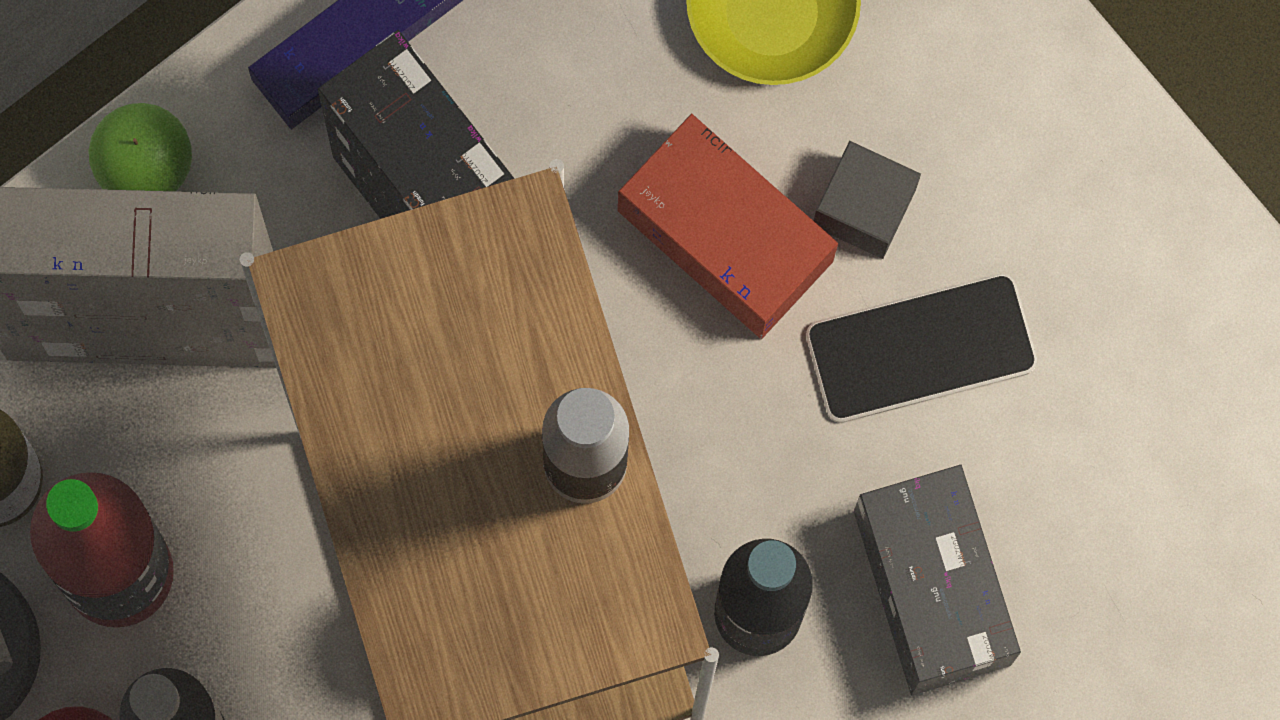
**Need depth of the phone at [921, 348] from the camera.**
10.6 ft.

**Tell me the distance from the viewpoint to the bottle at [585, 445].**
8.1 ft.

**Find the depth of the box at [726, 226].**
10.5 ft.

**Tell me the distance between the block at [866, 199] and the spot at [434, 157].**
1.1 ft.

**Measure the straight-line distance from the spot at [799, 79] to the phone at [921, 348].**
0.7 ft.

